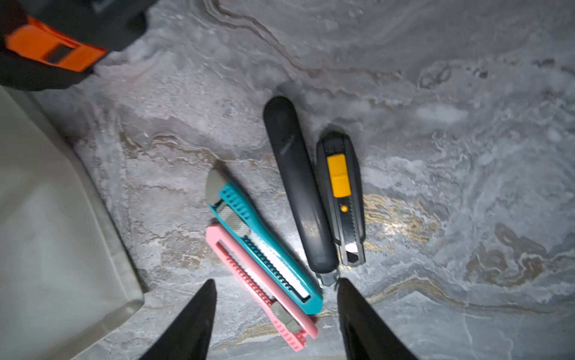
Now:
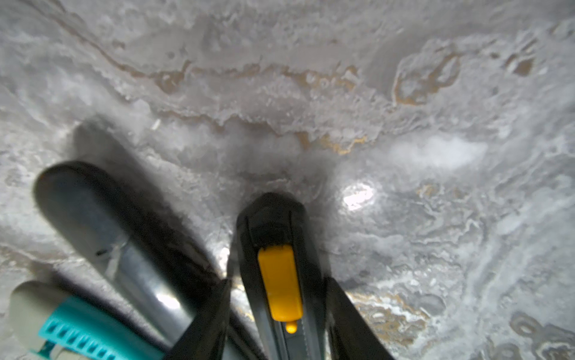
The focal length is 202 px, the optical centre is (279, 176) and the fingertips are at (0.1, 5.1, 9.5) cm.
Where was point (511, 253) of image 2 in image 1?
[489, 179]
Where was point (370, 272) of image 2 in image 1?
[402, 183]
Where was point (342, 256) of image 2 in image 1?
[386, 171]
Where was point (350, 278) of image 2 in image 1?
[390, 186]
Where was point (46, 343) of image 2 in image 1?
[219, 200]
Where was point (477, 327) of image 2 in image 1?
[472, 234]
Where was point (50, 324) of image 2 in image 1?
[225, 188]
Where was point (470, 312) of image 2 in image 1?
[466, 220]
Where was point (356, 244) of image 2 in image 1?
[395, 164]
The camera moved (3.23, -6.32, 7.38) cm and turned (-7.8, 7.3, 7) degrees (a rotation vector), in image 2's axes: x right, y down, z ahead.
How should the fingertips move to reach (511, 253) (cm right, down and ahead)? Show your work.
Same point in image 1: (489, 179)
Lens distortion: small
With the camera's turn undone = (489, 179) rotated by (7.8, -7.3, -7) degrees = (441, 131)
Parallax in y = 131 - 253 = -122 px
Pixels from centre = 131 - 176 = -45 px
Depth = (focal length × move down - pixels from centre × move ahead) / parallax = (202 × (-6.32) - (-45) × 7.38) / (-122) = (-1276.64 - (-332.1)) / (-122) = -944.54 / (-122) = 7.7 cm
Right of the camera ≈ 8.9 cm
Down from the camera ≈ 2.8 cm
Offset = (right, down, depth) - fingertips = (8.9, 2.8, 7.7) - (0.1, 5.1, 9.5) = (8.8, -2.3, -1.8) cm
If I closed now, would that point be between the fingertips? no
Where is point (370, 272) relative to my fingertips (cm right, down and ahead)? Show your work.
Same point in image 1: (402, 183)
Lens distortion: small
With the camera's turn undone = (402, 183) rotated by (7.8, -7.3, -7) degrees = (368, 143)
Parallax in y = 143 - 272 = -129 px
Pixels from centre = 143 - 176 = -33 px
Depth = (focal length × move down - pixels from centre × move ahead) / parallax = (202 × (-6.32) - (-33) × 7.38) / (-129) = (-1276.64 - (-243.54)) / (-129) = -1033.1 / (-129) = 8.0 cm
Right of the camera ≈ 3.6 cm
Down from the camera ≈ 3.6 cm
Offset = (right, down, depth) - fingertips = (3.6, 3.6, 8.0) - (0.1, 5.1, 9.5) = (3.5, -1.5, -1.5) cm
If I closed now, would that point be between the fingertips? no
